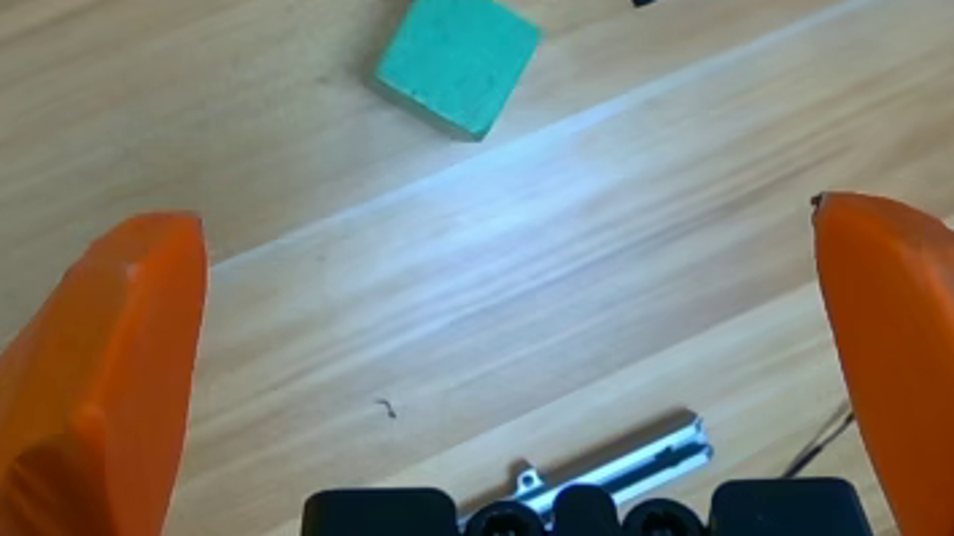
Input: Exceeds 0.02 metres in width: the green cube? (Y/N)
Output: Y
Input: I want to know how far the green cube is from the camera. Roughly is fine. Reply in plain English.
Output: From where the picture was taken, the green cube is about 0.33 metres away.
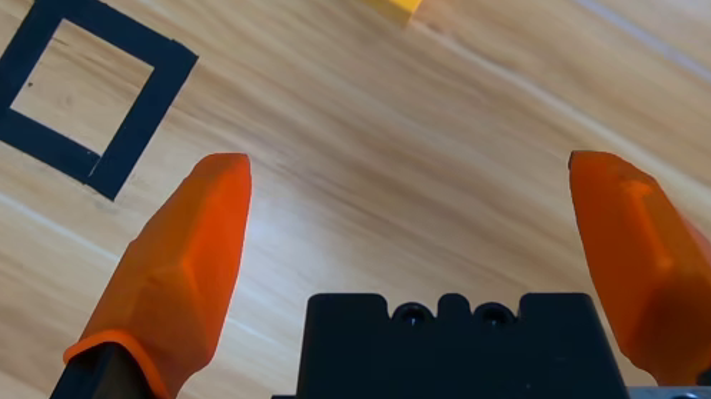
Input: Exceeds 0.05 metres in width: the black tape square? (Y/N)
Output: Y
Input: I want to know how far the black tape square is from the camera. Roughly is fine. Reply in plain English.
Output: From where the picture was taken, the black tape square is about 0.34 metres away.
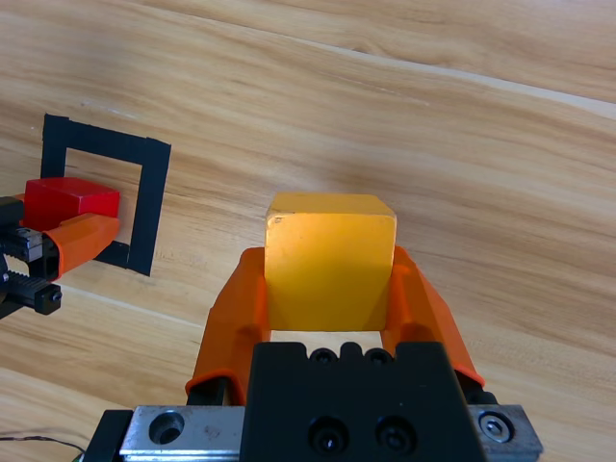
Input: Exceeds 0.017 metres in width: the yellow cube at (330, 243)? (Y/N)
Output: Y
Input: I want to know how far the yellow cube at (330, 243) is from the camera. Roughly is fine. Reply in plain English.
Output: From where the picture was taken, the yellow cube at (330, 243) is about 0.12 metres away.
